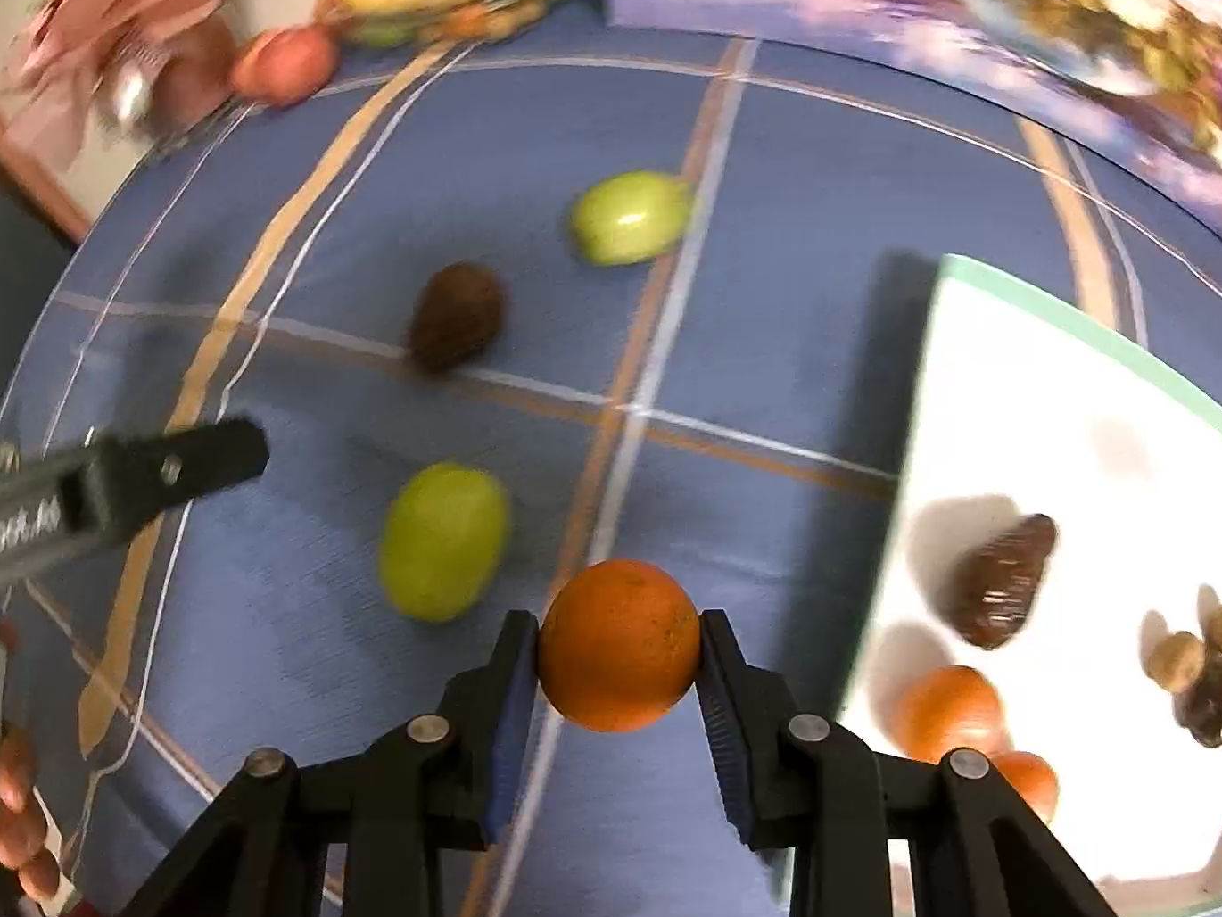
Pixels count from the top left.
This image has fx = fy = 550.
**If the gripper always grabs whichever remaining object is closest to the camera, would it grab the orange at column 620, row 643 earlier than the dark brown fruit at column 457, row 321?**
yes

**Suppose the orange at column 620, row 643 and the dark brown fruit at column 457, row 321 traded spots. Would the orange at column 620, row 643 then be nearer the camera than the dark brown fruit at column 457, row 321?**
no

